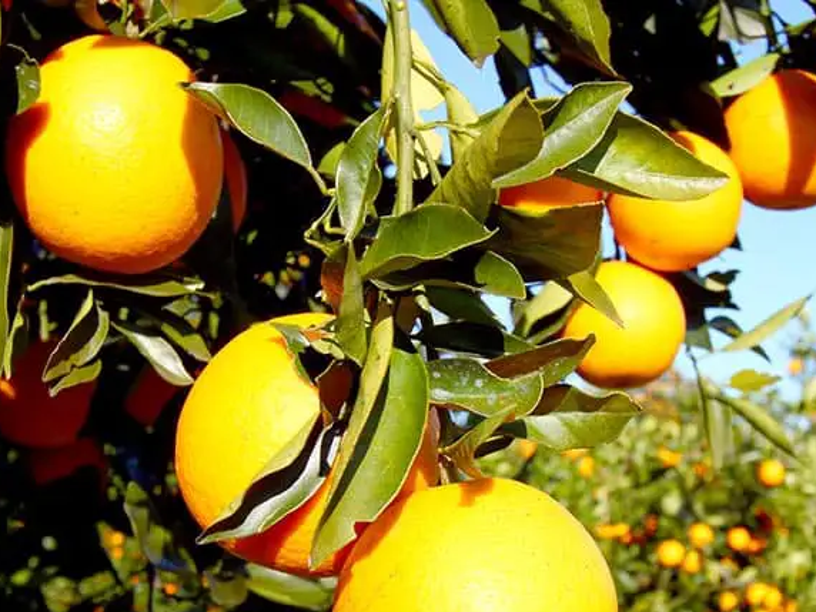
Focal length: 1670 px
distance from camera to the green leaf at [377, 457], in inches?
I'd estimate 17.2 inches.
